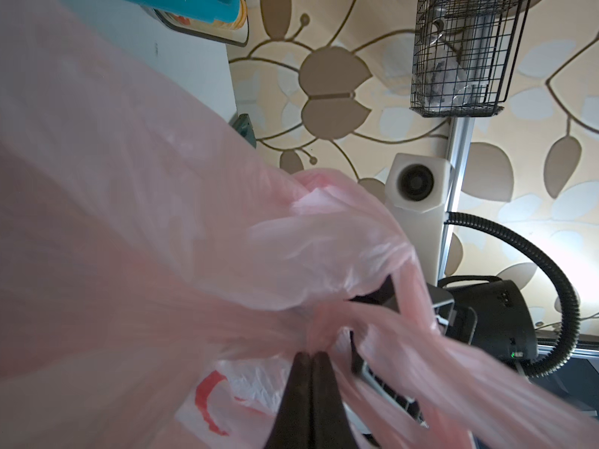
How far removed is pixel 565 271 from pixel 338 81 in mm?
619

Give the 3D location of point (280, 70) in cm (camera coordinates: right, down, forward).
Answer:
(-3.5, -27.7, 48.4)

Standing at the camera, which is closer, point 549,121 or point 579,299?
point 549,121

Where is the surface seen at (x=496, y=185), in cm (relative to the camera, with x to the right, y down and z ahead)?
(39.3, -7.3, 47.7)

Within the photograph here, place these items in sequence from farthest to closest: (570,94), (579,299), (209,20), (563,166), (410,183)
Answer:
(579,299)
(563,166)
(570,94)
(209,20)
(410,183)

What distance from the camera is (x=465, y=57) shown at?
0.383m

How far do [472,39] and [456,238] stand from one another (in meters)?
0.353

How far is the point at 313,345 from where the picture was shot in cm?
10.8

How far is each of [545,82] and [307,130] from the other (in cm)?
41.4

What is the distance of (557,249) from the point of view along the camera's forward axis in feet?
1.648

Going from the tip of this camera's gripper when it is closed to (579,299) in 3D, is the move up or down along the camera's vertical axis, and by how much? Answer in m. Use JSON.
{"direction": "down", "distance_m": 0.109}

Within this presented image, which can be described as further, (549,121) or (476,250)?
(476,250)

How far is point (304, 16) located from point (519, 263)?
0.650 metres

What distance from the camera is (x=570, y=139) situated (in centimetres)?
41.8

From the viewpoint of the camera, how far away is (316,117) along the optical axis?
50.5cm

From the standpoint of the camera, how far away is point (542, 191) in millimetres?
463

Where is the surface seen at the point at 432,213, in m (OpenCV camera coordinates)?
(0.086, -0.007, 0.156)

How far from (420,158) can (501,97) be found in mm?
412

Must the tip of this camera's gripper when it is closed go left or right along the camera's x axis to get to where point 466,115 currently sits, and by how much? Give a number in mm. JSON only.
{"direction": "right", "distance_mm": 206}

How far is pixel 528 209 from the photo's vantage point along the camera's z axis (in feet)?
1.585

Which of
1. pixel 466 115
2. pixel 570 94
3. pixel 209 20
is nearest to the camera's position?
pixel 209 20

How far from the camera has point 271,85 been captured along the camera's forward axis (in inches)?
19.65

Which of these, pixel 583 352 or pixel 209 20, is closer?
pixel 209 20

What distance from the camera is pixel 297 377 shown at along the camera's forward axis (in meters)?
0.078

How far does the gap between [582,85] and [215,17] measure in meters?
0.564

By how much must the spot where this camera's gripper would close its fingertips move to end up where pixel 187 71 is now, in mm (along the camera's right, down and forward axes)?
(-149, -237, 240)

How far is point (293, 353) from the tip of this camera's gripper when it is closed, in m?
0.027
